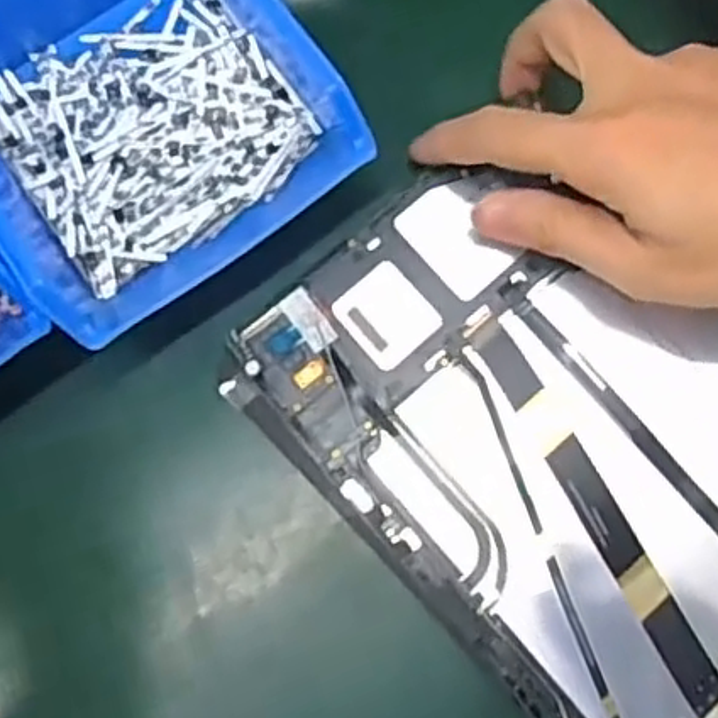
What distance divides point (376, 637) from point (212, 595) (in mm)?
60

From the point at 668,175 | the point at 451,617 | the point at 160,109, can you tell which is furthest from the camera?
the point at 160,109

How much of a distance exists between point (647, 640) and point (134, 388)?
7.99 inches

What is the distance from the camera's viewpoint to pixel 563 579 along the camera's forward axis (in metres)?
0.33

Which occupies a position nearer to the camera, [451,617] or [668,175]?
[668,175]

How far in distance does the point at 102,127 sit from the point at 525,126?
0.557 feet

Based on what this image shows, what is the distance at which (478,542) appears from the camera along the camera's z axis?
13.32 inches

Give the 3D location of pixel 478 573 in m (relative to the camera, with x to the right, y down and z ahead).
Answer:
(0.041, 0.071, 0.336)

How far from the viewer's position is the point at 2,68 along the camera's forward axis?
0.39 meters

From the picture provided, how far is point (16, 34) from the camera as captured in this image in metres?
0.39

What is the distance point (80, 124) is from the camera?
15.10 inches

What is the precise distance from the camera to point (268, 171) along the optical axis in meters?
0.37

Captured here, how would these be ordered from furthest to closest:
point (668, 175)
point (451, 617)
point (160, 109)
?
1. point (160, 109)
2. point (451, 617)
3. point (668, 175)

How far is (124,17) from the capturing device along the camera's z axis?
0.39m

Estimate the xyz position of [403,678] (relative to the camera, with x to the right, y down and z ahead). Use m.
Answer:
(0.017, 0.107, 0.346)

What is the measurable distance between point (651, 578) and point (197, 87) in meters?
0.25

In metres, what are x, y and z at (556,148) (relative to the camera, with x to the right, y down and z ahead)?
(0.064, -0.069, 0.307)

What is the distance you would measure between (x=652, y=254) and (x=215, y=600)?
0.636ft

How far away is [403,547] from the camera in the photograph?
1.113ft

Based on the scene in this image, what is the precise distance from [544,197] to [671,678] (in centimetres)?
16.4

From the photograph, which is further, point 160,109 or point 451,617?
point 160,109

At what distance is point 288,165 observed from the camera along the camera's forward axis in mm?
374
